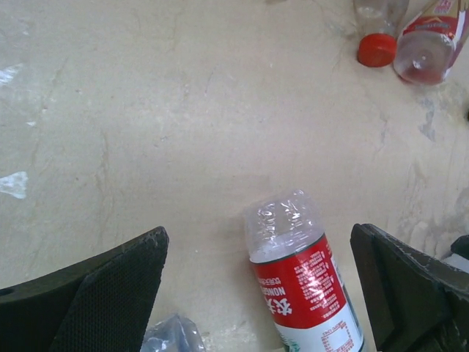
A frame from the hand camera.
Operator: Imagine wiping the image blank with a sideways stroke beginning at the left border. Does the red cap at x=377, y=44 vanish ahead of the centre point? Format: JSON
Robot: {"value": "no"}
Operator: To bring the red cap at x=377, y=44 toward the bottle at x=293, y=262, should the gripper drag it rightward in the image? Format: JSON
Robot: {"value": "no"}
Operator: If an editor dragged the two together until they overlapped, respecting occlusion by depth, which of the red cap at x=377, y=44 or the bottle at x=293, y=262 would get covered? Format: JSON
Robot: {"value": "the red cap"}
